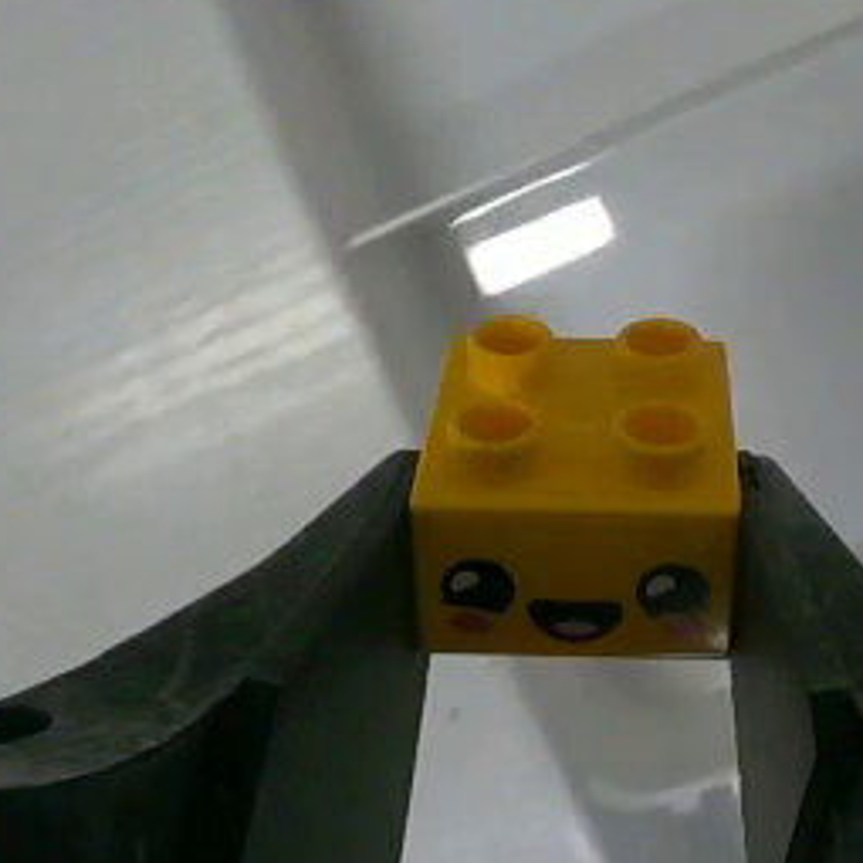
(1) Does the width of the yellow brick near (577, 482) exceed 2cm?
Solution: Yes.
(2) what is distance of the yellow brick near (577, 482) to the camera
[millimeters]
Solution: It's roughly 127mm from the lens.
